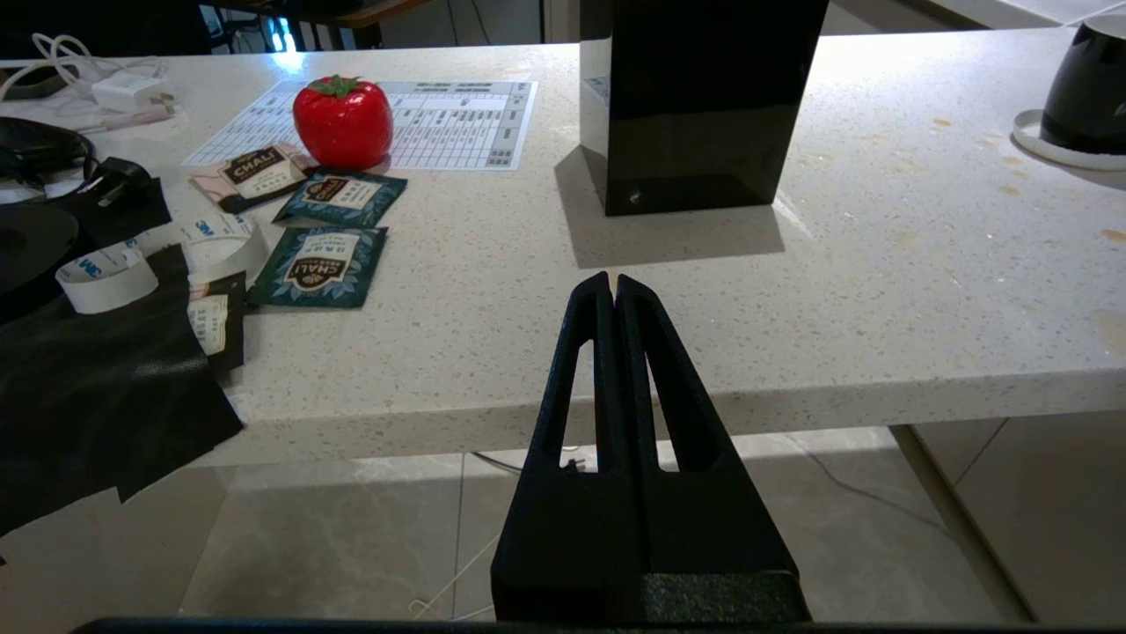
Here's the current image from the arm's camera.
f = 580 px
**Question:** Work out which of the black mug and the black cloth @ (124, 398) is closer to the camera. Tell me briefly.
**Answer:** Should be the black cloth.

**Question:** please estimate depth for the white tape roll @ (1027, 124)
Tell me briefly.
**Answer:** 52.4 cm, roughly.

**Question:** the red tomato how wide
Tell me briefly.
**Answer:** I'd put it at 7.5 cm.

